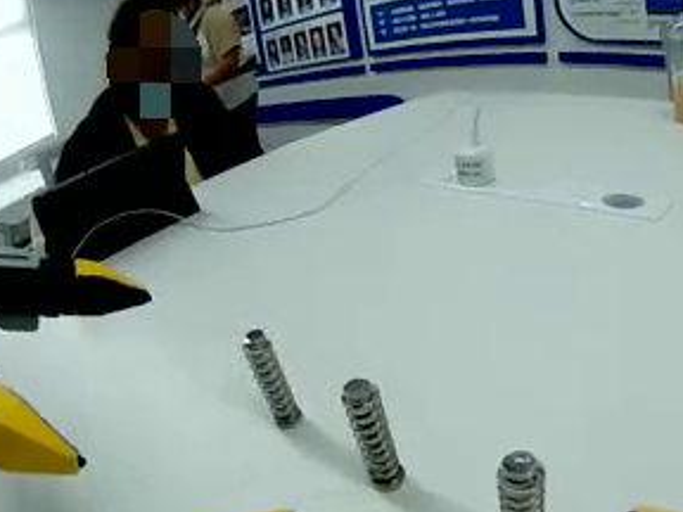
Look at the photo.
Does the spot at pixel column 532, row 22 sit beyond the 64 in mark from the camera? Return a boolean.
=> true
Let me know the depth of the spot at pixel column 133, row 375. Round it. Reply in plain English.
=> Approximately 14 in.
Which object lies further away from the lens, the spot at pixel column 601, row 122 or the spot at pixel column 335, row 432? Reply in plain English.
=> Farther: the spot at pixel column 601, row 122
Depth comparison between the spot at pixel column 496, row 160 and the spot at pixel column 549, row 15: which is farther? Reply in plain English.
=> The spot at pixel column 549, row 15 is further.
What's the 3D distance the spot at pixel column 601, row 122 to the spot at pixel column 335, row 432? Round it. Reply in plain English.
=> About 28 in apart.
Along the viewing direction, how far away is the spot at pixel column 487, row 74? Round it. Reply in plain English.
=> Close to 95 in.
